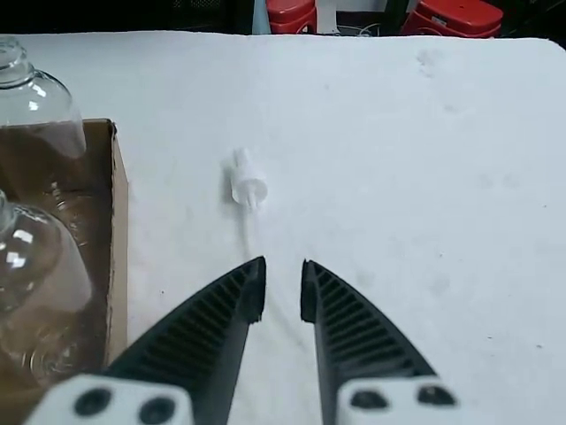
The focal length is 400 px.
Can you tell if the point at (173, 79) is more than 250 mm away from the camera?
yes
Which is closer: the point at (89, 362), the point at (126, 193)?
the point at (89, 362)
How far back from the point at (170, 386) is the point at (229, 72) along the optical axis (mm)? A rough figure will do.
309 mm
Out of the point at (268, 263) and the point at (144, 104), which one is the farther away?
the point at (144, 104)
Measure the point at (144, 104) to the point at (89, 362), straight line. (Unit: mm) A rough figure will do.
220 mm
how far is it the point at (126, 193) to the point at (268, 263)
(Unit: mm) A rough figure will do.
104 mm
